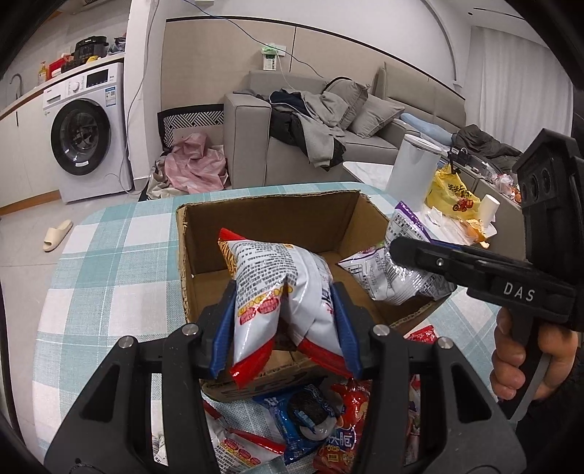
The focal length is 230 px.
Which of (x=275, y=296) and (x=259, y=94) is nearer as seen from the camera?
(x=275, y=296)

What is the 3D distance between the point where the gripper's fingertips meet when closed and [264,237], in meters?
0.17

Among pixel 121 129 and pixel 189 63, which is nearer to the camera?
pixel 121 129

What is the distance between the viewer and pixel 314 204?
0.29 m

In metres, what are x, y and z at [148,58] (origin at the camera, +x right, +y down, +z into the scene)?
(-1.053, -1.302, 1.097)

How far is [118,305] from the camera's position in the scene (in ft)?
0.80

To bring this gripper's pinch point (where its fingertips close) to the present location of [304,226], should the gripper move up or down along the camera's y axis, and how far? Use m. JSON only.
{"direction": "up", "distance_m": 0.038}

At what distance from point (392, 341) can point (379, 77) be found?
314.8 centimetres

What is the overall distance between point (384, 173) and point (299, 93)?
111.6cm

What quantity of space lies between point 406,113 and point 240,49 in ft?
6.86

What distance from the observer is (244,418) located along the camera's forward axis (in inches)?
6.62

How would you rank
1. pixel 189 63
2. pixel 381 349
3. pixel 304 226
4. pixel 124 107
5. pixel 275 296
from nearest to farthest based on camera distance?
1. pixel 381 349
2. pixel 275 296
3. pixel 304 226
4. pixel 124 107
5. pixel 189 63

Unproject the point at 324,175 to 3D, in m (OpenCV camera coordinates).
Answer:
(0.326, -0.447, 1.854)

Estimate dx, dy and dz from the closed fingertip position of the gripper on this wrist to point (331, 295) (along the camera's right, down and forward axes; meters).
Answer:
(0.022, -0.003, -0.027)

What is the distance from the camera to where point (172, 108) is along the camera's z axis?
1.83m

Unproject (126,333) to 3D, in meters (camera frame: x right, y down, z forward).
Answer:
(-0.210, 0.138, 0.216)

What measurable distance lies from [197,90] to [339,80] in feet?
4.86

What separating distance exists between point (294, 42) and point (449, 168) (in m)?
2.15

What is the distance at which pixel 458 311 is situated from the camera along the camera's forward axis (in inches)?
11.87

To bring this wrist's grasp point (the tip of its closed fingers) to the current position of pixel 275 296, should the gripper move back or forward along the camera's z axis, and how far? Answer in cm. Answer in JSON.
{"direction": "back", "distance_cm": 3.8}

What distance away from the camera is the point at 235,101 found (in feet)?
4.64

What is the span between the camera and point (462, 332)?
26.5 cm

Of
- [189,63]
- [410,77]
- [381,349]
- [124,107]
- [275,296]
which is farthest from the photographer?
[410,77]

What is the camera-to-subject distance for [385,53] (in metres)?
2.09

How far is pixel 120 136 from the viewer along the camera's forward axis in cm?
120.0

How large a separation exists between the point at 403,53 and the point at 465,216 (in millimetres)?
2875

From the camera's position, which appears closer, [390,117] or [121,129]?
[121,129]
